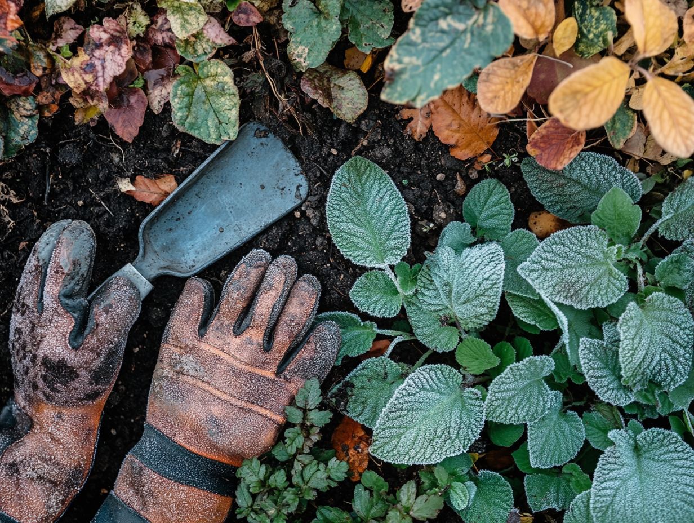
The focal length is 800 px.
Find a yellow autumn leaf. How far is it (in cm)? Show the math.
Location: (590, 94)
Edge pixels: (559, 118), (628, 66)
Apparent span = sqrt((628 - 559)**2 + (118 - 66)**2) = 86 px
True span ~ 5.5 cm
Depth = focal length * true span / apparent span = 800 * 5.5 / 86 = 51.2 cm
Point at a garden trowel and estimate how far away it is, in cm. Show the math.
Location: (219, 208)
Edge pixels: (92, 293), (288, 151)
Apparent span = sqrt((288 - 92)**2 + (293 - 151)**2) = 242 px
True span ~ 20.6 cm
Depth = focal length * true span / apparent span = 800 * 20.6 / 242 = 68.1 cm
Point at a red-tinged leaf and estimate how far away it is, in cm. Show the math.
Location: (150, 188)
Edge pixels: (121, 191), (178, 185)
Apparent span = sqrt((178 - 121)**2 + (191 - 185)**2) = 57 px
True span ~ 4.9 cm
Depth = focal length * true span / apparent span = 800 * 4.9 / 57 = 68.8 cm
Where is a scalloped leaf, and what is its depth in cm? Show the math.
Location: (579, 184)
Edge pixels: (529, 187), (639, 181)
Apparent span = sqrt((639 - 529)**2 + (187 - 181)**2) = 110 px
True span ~ 9.0 cm
Depth = focal length * true span / apparent span = 800 * 9.0 / 110 = 65.5 cm
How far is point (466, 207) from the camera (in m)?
0.682
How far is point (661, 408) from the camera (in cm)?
63.8
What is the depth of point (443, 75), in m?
0.521
